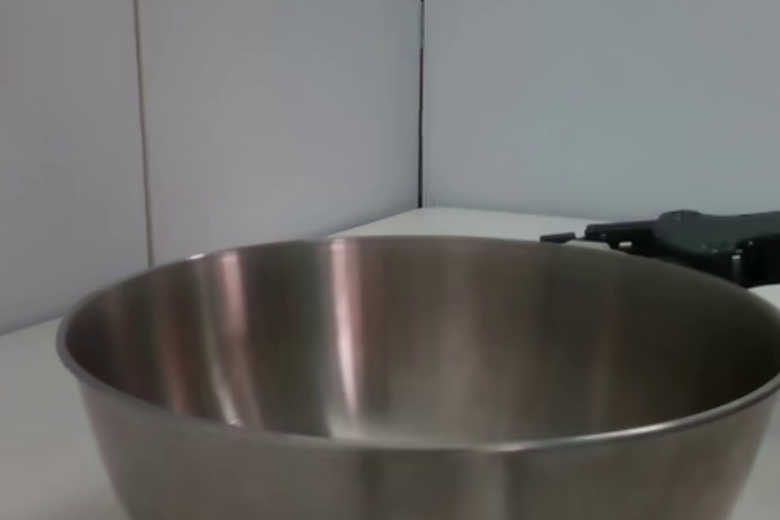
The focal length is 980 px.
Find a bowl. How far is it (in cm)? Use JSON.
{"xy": [428, 428], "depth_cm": 40.3}
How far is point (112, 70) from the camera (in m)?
0.651
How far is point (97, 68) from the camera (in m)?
0.642
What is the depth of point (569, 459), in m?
0.206
